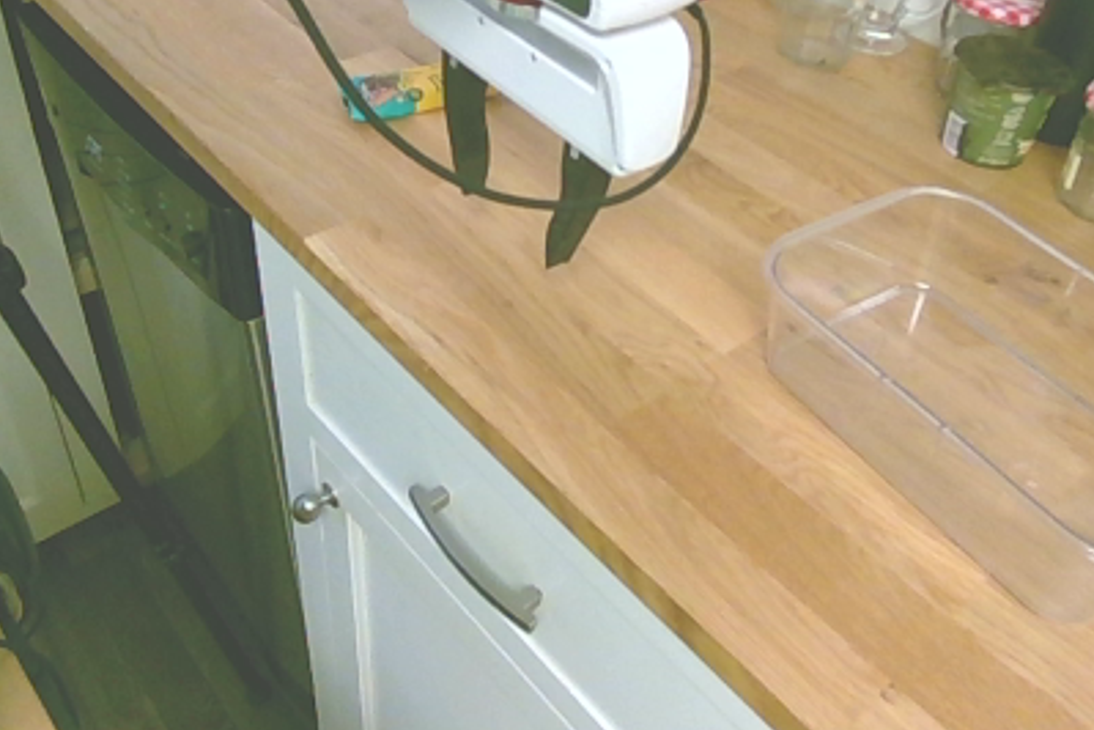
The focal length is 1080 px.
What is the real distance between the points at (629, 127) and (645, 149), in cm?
1.9
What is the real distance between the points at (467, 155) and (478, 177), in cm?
2.2
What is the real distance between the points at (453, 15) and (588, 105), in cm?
11.3
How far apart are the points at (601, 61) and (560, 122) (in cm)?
5.3
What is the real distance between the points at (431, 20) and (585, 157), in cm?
13.2
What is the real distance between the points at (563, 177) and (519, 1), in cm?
10.0
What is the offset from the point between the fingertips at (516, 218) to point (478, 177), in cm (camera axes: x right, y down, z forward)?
-2.5, -2.6, 1.6
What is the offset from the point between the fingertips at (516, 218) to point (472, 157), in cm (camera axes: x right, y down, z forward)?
-2.7, -3.7, 0.4
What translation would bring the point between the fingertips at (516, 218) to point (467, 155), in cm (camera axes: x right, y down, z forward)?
-3.0, -3.8, -0.1
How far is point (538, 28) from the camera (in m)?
0.553
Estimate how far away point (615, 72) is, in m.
0.506
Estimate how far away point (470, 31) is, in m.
0.594
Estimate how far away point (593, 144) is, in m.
0.548
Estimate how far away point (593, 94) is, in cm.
53.4
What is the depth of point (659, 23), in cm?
51.6
